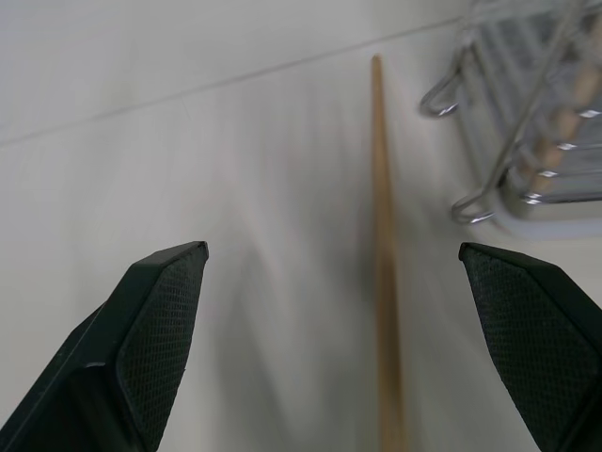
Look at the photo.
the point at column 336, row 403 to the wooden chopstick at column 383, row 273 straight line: 0.046 metres
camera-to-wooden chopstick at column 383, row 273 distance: 0.132 metres
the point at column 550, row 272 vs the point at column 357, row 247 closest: the point at column 550, row 272
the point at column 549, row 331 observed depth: 0.065 metres
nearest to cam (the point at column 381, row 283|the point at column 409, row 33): the point at column 381, row 283
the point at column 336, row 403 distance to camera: 0.111 metres
